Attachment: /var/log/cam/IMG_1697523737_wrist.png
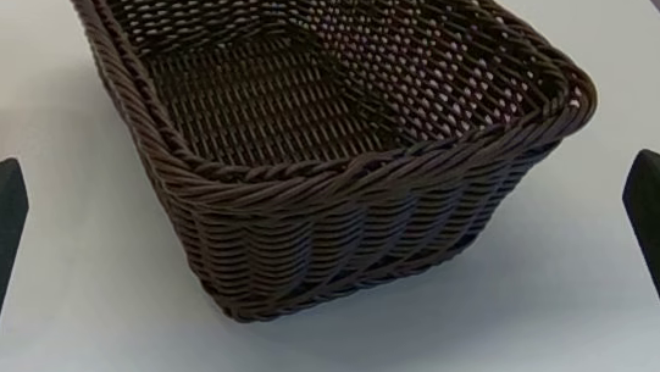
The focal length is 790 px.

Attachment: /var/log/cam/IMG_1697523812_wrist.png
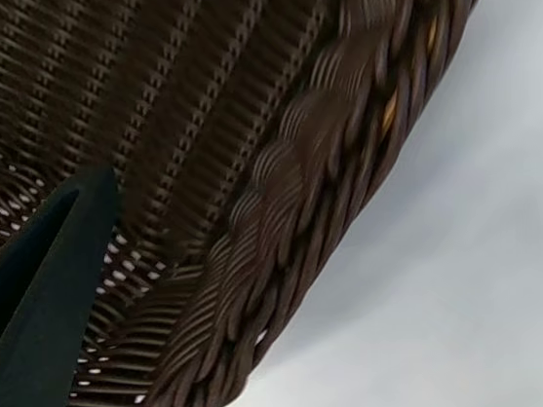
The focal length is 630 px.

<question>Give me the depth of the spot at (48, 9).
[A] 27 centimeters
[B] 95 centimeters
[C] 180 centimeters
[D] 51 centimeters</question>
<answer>A</answer>
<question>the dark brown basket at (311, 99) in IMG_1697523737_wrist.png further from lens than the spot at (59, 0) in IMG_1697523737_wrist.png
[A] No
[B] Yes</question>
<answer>A</answer>
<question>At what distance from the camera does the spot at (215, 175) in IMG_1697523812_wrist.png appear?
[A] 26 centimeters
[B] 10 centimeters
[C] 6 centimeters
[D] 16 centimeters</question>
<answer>A</answer>
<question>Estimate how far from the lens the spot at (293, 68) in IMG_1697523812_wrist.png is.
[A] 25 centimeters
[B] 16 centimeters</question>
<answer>A</answer>
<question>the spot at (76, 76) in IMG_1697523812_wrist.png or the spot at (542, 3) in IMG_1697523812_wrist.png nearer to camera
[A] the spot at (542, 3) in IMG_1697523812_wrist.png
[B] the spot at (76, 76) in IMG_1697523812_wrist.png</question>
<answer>A</answer>
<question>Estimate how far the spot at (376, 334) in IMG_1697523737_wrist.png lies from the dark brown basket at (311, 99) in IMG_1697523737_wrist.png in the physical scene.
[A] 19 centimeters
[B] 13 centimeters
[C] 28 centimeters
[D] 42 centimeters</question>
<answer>A</answer>
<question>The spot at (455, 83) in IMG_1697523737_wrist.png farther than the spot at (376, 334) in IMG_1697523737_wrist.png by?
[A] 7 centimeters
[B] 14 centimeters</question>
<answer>A</answer>
